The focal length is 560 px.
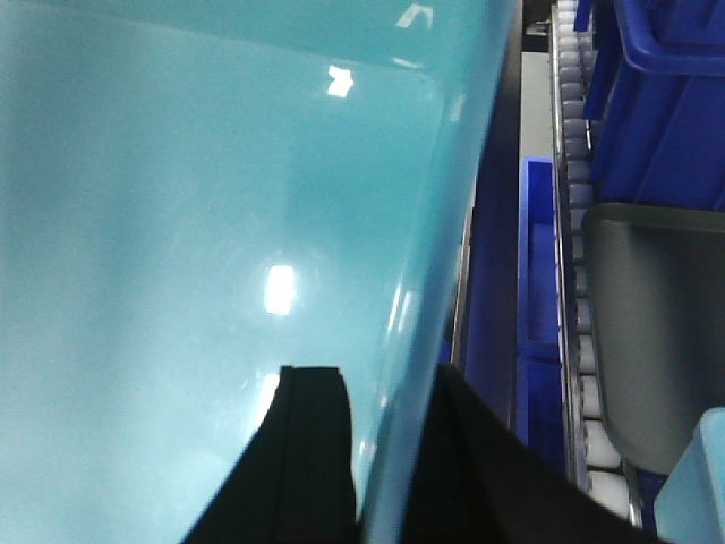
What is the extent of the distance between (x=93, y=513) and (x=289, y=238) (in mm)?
114

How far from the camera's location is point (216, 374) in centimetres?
19.8

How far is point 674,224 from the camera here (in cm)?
51.6

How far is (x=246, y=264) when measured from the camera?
20.9 cm

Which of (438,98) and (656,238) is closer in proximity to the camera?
(438,98)

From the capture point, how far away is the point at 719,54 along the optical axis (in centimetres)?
39.6

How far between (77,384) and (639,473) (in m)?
0.360

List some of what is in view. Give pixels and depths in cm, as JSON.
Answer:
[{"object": "bin floor", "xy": [204, 204], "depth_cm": 21.3}, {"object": "grey bin", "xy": [657, 329], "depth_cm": 44.0}]

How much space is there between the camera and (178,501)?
0.195m

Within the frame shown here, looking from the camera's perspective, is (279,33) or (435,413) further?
(279,33)

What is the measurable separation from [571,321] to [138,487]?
15.33 inches

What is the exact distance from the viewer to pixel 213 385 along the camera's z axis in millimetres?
197

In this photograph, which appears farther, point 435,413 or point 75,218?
point 75,218

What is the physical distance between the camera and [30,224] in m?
0.215

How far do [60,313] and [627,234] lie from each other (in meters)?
0.470

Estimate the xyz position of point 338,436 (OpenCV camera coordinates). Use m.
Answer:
(-0.004, 0.029, 0.089)

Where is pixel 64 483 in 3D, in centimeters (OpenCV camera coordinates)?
(-10.3, 7.9, 19.5)

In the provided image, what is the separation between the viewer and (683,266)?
47.9cm
